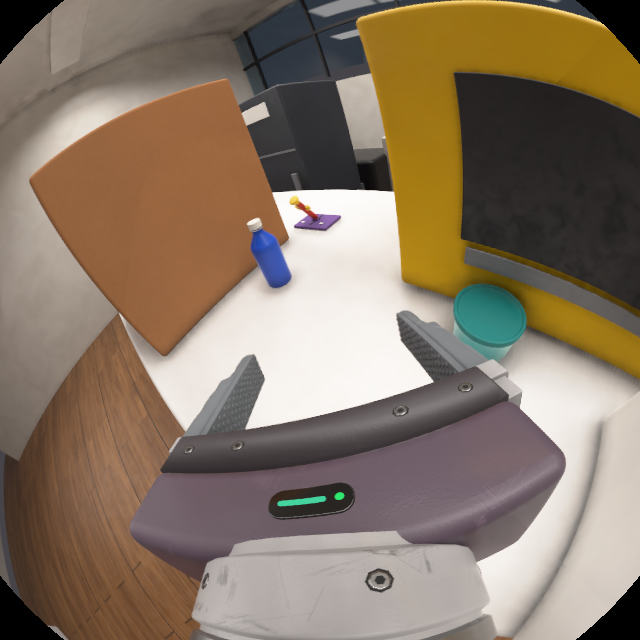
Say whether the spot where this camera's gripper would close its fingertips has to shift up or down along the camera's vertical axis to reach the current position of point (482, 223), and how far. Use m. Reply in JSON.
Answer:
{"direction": "up", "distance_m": 0.149}

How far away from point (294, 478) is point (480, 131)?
33.4 cm

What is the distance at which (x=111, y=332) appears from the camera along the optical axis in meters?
2.31

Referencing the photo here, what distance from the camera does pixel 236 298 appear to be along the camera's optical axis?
0.57m

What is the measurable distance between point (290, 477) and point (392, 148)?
0.36 m

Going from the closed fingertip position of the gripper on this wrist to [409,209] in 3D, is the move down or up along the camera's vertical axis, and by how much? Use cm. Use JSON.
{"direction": "up", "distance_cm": 18.8}

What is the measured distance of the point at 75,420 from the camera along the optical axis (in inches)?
57.77

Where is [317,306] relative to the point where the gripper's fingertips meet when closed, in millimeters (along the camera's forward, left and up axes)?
(292, 11, 47)

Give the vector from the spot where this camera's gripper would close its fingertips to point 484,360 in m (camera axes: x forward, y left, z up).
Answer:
(-0.100, -0.061, 0.005)

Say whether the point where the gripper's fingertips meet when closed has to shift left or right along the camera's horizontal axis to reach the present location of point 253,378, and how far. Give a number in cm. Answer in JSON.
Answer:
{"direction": "left", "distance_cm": 5.3}

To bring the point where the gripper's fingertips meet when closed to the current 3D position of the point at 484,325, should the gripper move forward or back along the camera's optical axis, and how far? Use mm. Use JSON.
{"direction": "forward", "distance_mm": 92}

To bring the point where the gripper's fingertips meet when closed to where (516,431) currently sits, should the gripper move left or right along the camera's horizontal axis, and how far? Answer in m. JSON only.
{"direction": "right", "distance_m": 0.038}

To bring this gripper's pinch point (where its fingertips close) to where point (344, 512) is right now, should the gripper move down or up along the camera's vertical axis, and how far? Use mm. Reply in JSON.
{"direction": "down", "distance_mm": 16}

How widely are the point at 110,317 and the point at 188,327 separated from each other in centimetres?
324.1

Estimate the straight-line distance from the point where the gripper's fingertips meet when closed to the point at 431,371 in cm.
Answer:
8.3

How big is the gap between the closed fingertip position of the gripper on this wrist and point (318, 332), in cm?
24.7

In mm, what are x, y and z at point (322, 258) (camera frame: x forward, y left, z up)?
(586, -6, 149)

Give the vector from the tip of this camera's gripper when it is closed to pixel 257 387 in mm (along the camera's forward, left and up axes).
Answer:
(-13, 51, -28)

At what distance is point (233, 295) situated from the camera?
58.3 cm

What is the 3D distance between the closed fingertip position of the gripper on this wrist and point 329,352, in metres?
0.21
